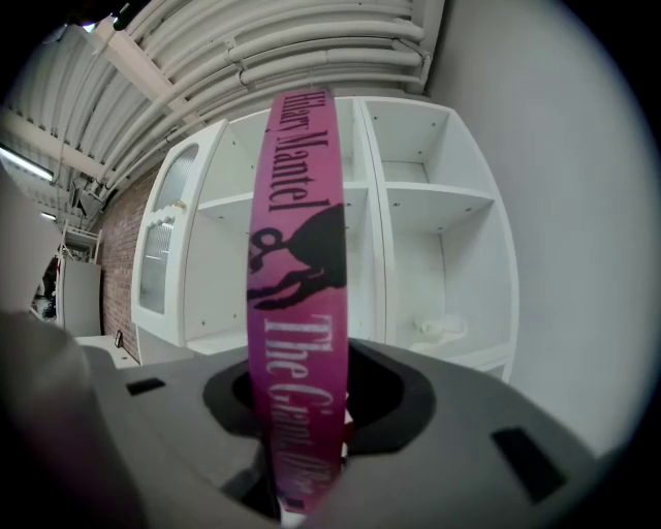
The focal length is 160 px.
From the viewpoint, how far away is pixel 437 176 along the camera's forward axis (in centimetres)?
42.4

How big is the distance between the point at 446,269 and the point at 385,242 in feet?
1.148

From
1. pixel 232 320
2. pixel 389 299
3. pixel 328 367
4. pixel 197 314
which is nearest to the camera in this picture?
pixel 328 367

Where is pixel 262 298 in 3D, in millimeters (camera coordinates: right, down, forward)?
(-26, 14, 61)

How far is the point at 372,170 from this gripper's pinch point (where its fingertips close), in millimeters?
286

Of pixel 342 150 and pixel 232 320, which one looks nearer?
pixel 232 320

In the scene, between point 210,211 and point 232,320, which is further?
point 232,320

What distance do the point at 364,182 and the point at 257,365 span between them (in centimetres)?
29.2

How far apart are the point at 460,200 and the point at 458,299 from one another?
0.897ft

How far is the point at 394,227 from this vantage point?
0.425 m

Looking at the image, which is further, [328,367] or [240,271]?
[240,271]

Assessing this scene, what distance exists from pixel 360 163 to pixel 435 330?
42.0cm

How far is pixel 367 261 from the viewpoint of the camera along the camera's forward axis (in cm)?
30.5

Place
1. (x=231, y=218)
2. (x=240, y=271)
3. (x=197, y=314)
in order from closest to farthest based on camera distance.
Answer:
(x=197, y=314) → (x=231, y=218) → (x=240, y=271)

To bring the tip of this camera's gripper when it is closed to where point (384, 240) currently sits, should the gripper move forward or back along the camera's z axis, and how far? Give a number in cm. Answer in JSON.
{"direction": "forward", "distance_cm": 12.9}

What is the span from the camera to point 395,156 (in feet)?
1.602

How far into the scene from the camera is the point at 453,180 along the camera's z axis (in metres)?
0.346

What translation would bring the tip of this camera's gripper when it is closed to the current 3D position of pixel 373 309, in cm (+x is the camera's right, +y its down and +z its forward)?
(8.5, 2.1, 13.8)

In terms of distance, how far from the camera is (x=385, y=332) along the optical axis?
214mm

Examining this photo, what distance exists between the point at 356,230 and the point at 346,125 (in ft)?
1.106

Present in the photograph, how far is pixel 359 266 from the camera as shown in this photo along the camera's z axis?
438 millimetres

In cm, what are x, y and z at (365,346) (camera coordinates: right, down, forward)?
(2.4, 5.0, 8.8)

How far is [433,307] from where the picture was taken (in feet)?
1.392

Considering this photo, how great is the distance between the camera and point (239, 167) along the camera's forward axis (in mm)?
442

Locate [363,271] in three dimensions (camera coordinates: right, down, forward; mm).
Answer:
(88, 16, 362)

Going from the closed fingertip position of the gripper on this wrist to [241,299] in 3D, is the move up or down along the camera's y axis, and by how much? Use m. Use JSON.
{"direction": "down", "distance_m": 0.062}

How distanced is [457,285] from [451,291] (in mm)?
31
